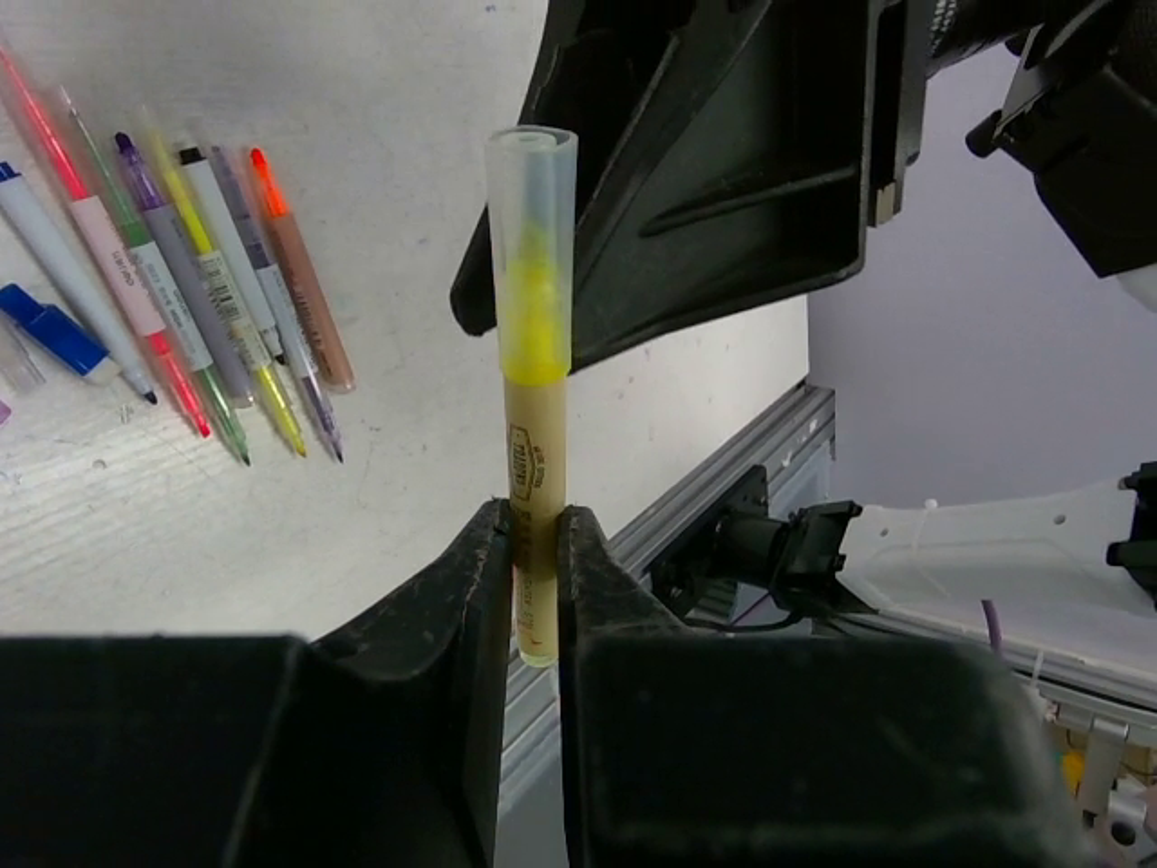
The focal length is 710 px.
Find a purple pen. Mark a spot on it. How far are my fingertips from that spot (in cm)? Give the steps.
Where the fingertips would meet: pixel (539, 521), depth: about 14.9 cm
Purple pen: pixel (163, 217), depth: about 25.2 cm
Forward = object depth - fingertip depth = 25.2 - 14.9 = 10.3 cm
Right of the fingertips: about -13.8 cm
Down from the fingertips: about -9.7 cm
Total distance = sqrt(forward^2 + right^2 + down^2) = sqrt(10.3^2 + (-13.8)^2 + (-9.7)^2) = 19.8 cm
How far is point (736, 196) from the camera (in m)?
0.153
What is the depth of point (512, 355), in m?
0.119
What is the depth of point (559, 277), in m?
0.111
